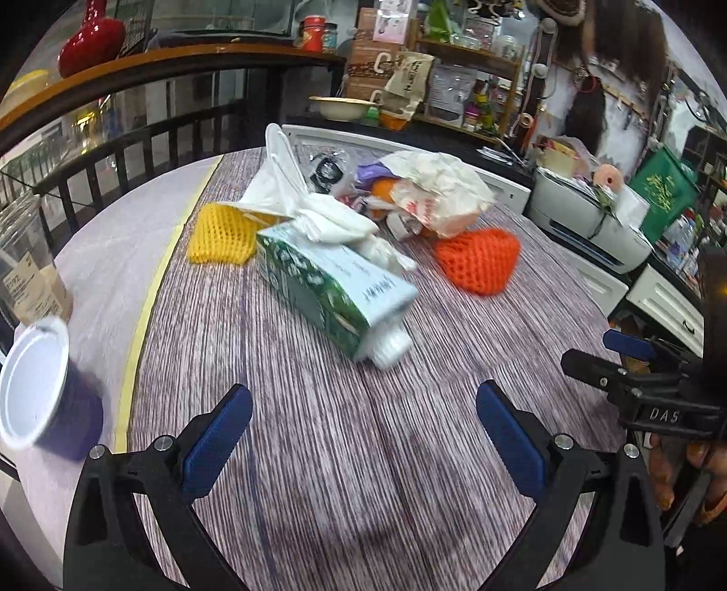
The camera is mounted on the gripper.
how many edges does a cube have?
12 edges
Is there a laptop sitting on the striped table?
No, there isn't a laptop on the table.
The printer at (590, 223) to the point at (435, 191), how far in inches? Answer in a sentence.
The straight-line distance between the printer at (590, 223) and the point at (435, 191) is 23.4 in.
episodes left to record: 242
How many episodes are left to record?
There are 242 episodes left to record.
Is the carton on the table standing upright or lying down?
The carton is lying on its side.
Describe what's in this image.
A gripper's jaws are over a striped table with a carton, foam netting and crumpled packaging on it, in a cluttered room.
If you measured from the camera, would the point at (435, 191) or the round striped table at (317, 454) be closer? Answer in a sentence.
Between the point at (435, 191) and the round striped table at (317, 454), the one closer to the camera is the round striped table.
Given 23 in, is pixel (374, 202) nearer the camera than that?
Yes.
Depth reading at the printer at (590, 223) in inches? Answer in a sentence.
In this image, the depth of the printer at (590, 223) is roughly 20.2 in.
